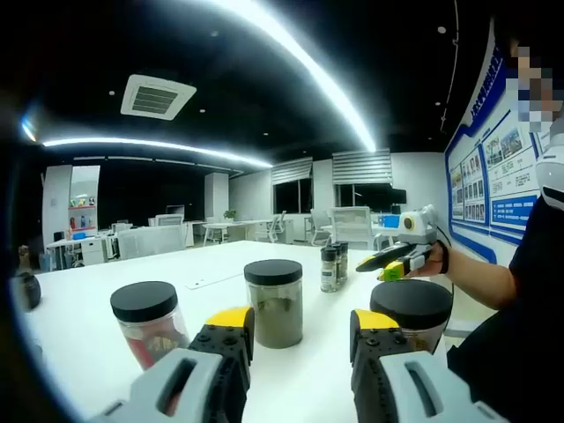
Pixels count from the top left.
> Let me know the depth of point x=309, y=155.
4954mm
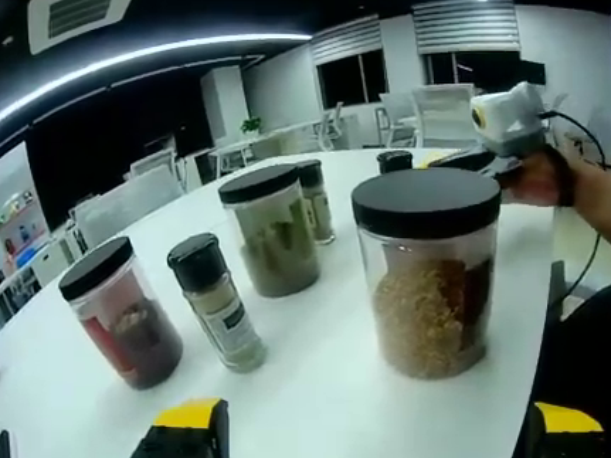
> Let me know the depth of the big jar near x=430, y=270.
135mm
